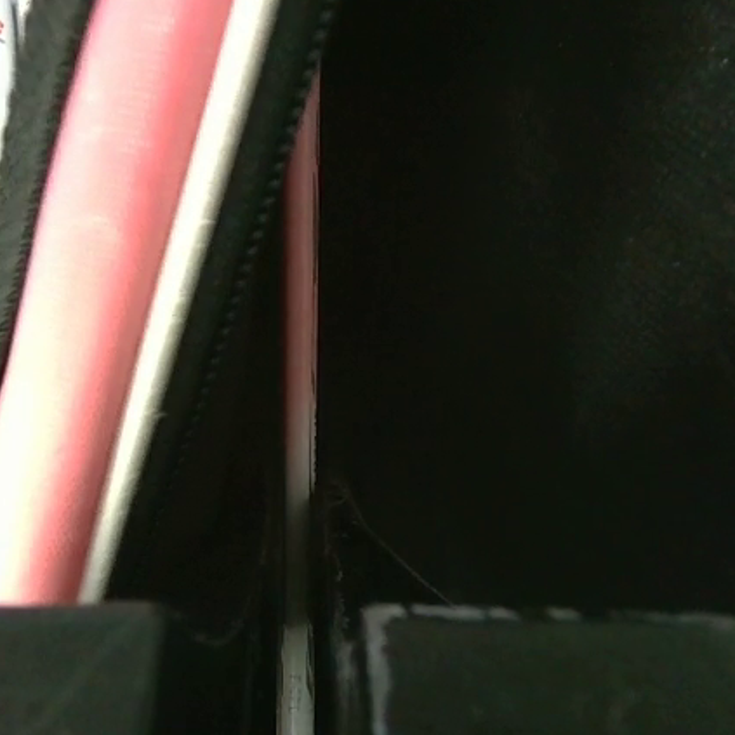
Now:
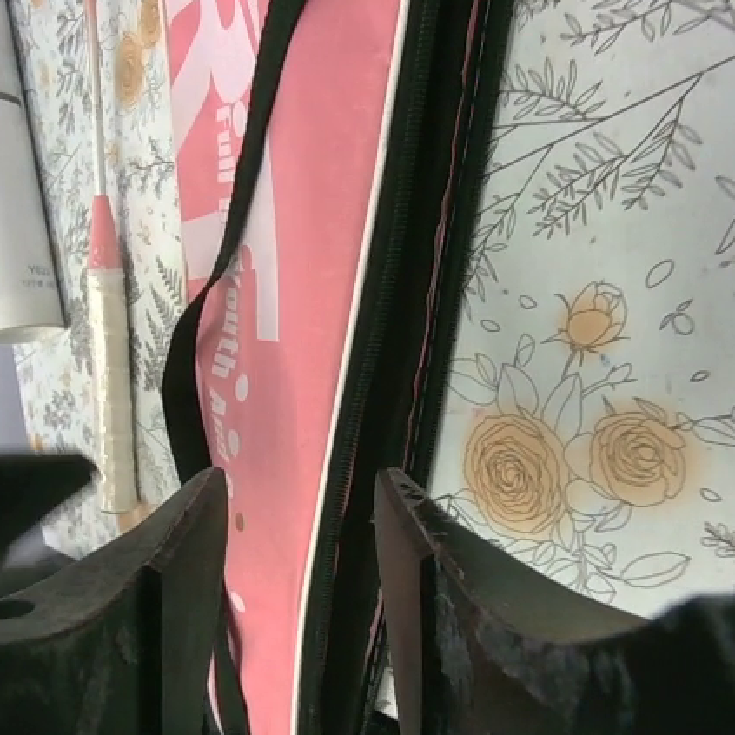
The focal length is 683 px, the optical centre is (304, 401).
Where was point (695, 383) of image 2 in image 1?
out of view
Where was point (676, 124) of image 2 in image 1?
out of view
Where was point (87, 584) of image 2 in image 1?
on the gripper
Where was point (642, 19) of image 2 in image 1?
out of view
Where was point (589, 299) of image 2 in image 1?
out of view
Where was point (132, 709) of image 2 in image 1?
on the gripper
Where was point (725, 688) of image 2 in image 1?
on the gripper
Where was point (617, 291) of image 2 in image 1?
out of view
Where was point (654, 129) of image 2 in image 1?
out of view
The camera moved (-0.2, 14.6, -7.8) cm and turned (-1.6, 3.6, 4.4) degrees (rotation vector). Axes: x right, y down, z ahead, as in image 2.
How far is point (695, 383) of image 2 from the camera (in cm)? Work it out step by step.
In image 1: out of view, so can't triangulate
Depth by eye ≈ 16.6 cm
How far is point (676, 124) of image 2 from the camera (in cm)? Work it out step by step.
In image 1: out of view, so can't triangulate
Depth by eye ≈ 16.1 cm
